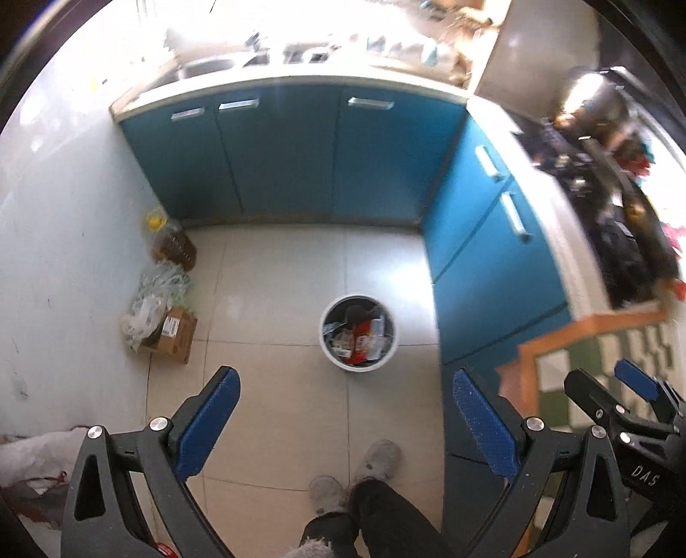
| the surface at [497, 220] range from camera | 0.566 meters |
| distance between the surface at [497, 220] and the surface at [198, 206] | 1.166 meters |
| measured depth of the surface at [498, 422] | 0.067 meters |
| measured distance the surface at [231, 313] to the surface at [498, 422] | 1.071 meters |
| the surface at [231, 313] range from camera | 1.004 meters |
